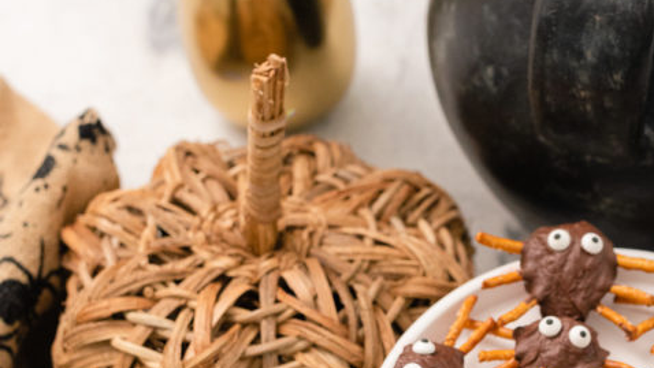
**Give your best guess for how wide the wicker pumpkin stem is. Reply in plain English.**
Something like 0.6 in.

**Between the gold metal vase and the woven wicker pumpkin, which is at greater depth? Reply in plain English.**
That's the gold metal vase.

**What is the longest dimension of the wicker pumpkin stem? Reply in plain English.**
I'd say 3.6 in.

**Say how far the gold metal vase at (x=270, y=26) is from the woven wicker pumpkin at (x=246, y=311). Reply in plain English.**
About 9.0 in apart.

